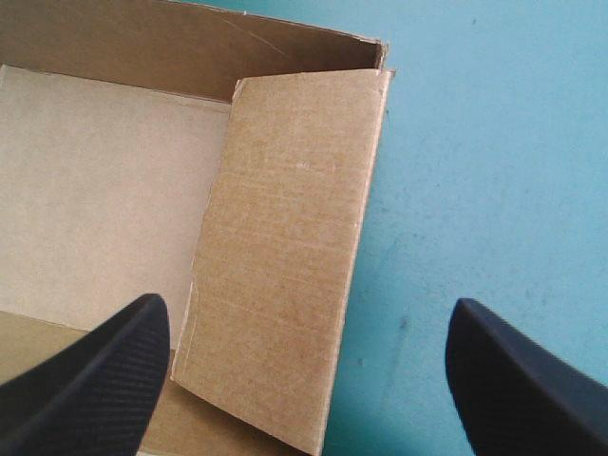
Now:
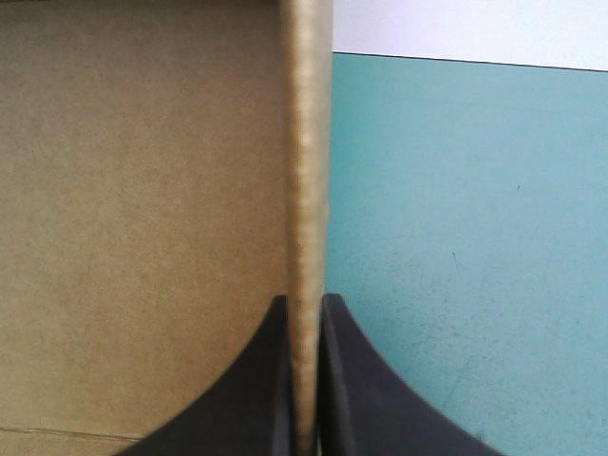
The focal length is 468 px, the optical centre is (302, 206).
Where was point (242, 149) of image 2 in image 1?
out of view
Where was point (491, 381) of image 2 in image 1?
[420, 262]
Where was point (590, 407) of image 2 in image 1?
[529, 287]
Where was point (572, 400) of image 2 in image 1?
[509, 280]
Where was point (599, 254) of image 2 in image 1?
[561, 107]
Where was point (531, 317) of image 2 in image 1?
[472, 187]
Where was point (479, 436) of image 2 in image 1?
[401, 324]
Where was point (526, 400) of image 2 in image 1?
[458, 282]
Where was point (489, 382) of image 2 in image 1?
[417, 263]
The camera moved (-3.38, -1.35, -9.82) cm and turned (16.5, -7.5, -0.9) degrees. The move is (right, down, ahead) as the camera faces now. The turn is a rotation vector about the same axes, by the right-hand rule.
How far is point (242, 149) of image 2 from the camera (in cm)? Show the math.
In image 1: out of view, so can't triangulate
Estimated depth ≈ 16.3 cm
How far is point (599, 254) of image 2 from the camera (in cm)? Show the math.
In image 1: (561, 107)
Lens distortion: small
Corrected for the turn = (561, 107) rotated by (-16.5, 7.5, 0.9) degrees = (643, 246)
Disparity in x = 643 - 599 = 44 px
Pixels from centre = 643 - 302 = 341 px
Depth = (focal length × move right - pixels from centre × move ahead) / disparity = (468 × (-3.38) - 341 × (-9.82)) / 44 = (-1581.84 - (-3348.62)) / 44 = 1766.78 / 44 = 40.2 cm
